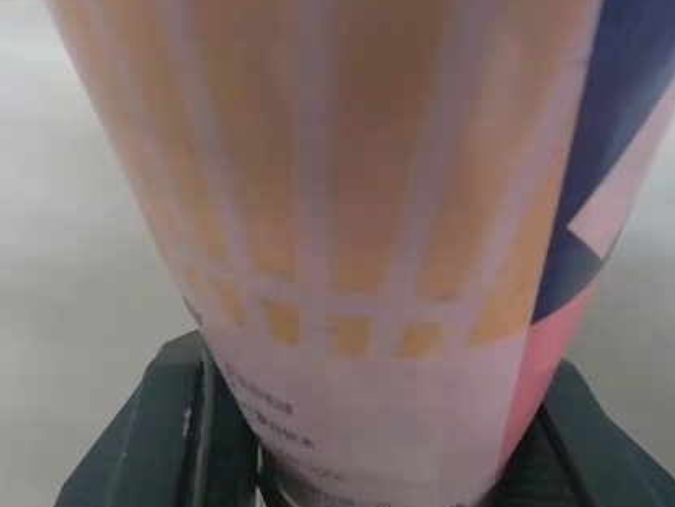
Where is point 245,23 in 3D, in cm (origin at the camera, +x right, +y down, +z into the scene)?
(-0.5, -1.4, 3.8)

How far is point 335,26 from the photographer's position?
38mm

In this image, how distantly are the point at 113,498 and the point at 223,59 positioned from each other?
3.9cm

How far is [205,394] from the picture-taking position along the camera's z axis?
0.218 ft

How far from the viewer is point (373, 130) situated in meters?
0.04

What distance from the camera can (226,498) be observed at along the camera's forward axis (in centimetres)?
5.8

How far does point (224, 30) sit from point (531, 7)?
1.8cm

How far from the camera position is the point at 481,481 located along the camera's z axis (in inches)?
2.56

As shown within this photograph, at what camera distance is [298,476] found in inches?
2.48

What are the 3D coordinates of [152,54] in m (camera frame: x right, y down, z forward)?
(-0.012, -0.013, 0.042)

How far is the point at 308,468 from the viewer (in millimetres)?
61

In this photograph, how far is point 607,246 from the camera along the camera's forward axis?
0.182 ft

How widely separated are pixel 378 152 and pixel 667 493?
0.04 metres

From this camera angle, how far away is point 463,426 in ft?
0.18

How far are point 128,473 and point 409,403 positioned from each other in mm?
27

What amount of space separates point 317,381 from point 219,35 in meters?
0.03

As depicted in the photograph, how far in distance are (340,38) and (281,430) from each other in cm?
3.6

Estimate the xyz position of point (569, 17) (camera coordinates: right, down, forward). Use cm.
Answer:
(1.3, -1.4, 3.9)
